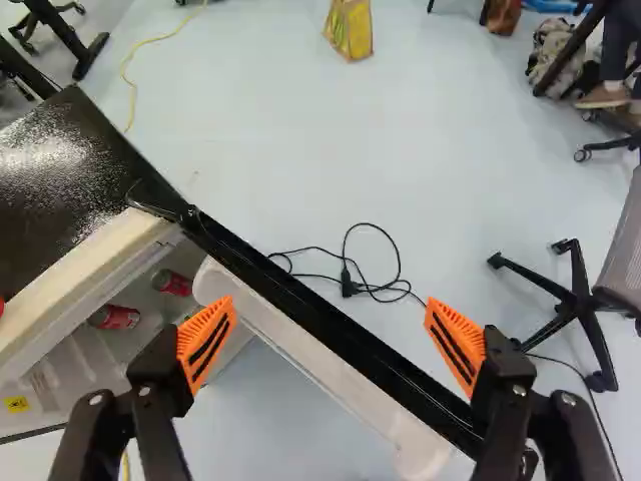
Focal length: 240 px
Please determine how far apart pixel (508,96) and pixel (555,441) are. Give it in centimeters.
208.9 centimeters

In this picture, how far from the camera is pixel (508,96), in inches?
60.2 inches

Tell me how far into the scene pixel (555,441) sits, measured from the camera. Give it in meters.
0.097 meters

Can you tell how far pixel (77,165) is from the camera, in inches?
14.3 inches

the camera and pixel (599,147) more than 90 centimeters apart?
yes

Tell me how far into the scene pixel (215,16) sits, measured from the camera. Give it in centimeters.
196.1 centimeters

